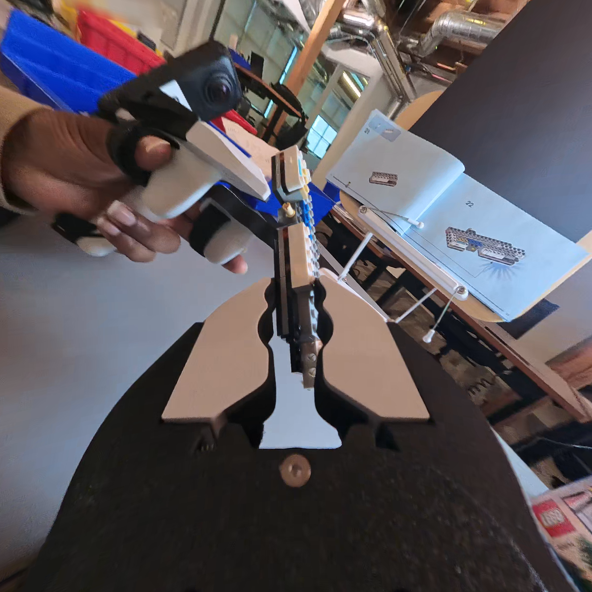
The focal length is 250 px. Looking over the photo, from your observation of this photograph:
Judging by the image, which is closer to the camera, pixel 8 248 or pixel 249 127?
pixel 8 248

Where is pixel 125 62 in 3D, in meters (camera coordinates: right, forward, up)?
(-0.368, 0.537, 0.505)

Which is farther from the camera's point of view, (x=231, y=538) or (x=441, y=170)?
(x=441, y=170)

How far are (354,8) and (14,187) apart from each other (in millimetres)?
5664

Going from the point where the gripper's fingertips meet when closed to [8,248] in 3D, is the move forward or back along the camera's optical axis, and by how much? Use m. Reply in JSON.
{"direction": "forward", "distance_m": 0.050}

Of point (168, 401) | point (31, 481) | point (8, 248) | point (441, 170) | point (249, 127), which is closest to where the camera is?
point (168, 401)

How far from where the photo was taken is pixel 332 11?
345.1cm

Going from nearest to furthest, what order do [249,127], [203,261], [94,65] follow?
[203,261] → [94,65] → [249,127]

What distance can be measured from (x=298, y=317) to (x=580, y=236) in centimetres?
42.6

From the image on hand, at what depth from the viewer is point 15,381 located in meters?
0.141

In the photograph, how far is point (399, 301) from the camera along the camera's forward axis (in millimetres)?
3808

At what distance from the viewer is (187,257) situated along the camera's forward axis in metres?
0.318

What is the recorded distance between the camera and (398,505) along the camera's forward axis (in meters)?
0.045

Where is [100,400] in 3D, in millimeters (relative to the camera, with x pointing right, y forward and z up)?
(-124, 157, -66)

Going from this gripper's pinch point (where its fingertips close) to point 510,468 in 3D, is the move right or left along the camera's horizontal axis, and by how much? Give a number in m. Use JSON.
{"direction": "right", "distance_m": 0.046}

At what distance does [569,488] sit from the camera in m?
0.302

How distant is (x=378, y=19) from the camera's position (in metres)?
3.237

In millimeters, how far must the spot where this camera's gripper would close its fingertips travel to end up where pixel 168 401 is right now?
92

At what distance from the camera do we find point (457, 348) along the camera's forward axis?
190.8 cm

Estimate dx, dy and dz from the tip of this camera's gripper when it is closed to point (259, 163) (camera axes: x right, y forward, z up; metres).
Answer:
(-0.096, 0.508, 0.340)

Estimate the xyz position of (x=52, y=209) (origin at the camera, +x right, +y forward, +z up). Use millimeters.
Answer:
(-174, 178, 62)

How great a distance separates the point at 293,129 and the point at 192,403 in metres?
3.961

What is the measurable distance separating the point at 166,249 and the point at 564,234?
0.480 m

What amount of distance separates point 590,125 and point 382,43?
4601mm

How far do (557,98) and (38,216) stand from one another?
64.3 centimetres

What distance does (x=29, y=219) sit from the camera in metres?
0.225

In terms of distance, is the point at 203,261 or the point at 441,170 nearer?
the point at 203,261
